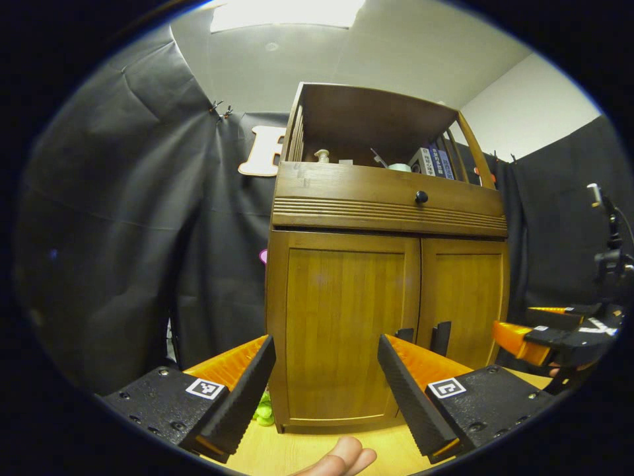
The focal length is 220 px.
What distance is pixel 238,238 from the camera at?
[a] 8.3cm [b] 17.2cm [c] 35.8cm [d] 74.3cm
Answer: d
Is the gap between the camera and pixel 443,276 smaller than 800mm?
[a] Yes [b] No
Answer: a
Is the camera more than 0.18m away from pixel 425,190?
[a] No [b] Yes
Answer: b
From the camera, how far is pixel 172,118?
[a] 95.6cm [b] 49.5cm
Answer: b
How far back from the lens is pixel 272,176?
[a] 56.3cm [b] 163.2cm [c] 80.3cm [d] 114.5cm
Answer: c
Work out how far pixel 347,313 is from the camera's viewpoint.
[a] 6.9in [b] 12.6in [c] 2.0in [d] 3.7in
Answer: b
